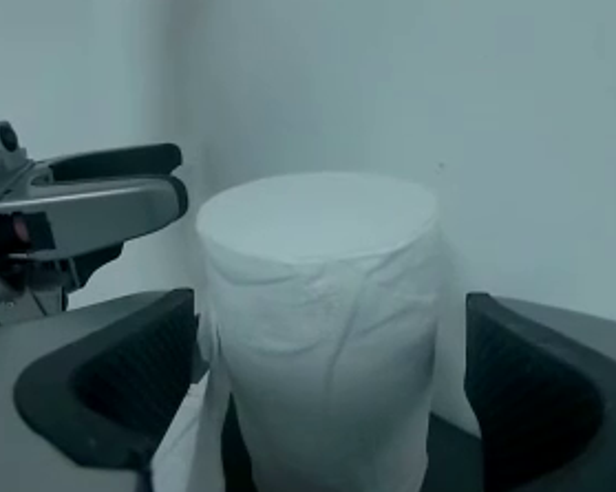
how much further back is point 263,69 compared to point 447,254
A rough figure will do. 5 cm
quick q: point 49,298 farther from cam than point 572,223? yes
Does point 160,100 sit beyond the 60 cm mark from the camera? no
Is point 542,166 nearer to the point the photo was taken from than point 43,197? yes
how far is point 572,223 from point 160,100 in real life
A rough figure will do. 36 cm
